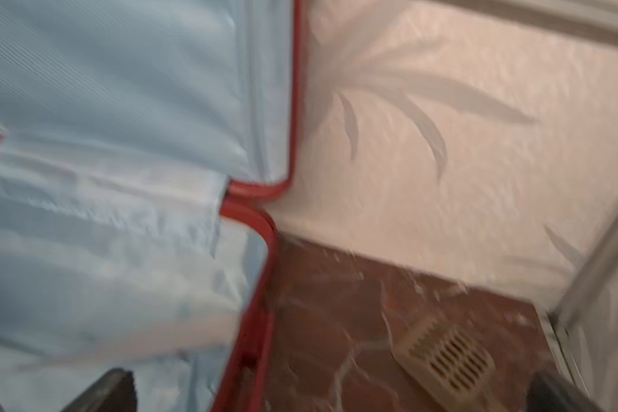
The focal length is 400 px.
How far off are the gripper fingertips from the tan slotted scoop @ (447, 363) in cm? Just the number.
41.1
